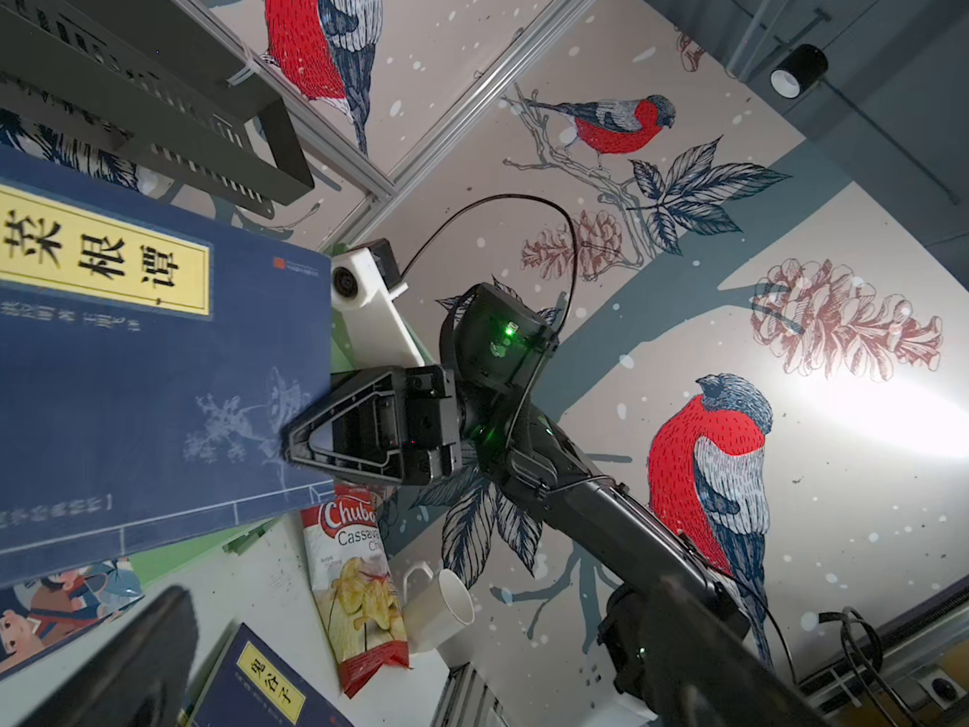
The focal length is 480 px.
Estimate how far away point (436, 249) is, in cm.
91.2
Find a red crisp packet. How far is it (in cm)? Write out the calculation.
Position in the image: (346, 561)
Endpoints: (314, 599), (390, 578)
Size in pixels = sqrt((390 - 314)**2 + (599 - 578)**2) = 79 px
Actual size ~ 11.7 cm
Depth = focal length * actual size / size in pixels = 480 * 11.7 / 79 = 71.1 cm
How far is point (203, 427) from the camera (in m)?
0.209
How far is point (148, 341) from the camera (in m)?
0.194
